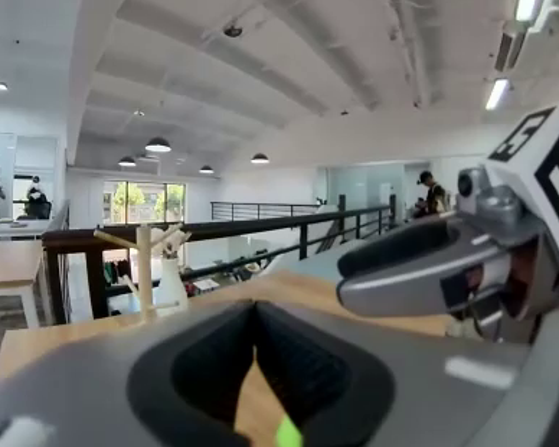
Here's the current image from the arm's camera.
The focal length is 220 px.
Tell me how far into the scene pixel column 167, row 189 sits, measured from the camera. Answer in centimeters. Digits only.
613.4

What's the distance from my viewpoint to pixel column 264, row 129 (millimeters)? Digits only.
6691

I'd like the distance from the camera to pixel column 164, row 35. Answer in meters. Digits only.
2.195

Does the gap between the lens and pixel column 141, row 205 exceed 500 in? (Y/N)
N

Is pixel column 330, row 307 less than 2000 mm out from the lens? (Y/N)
Y

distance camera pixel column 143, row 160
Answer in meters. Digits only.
5.661

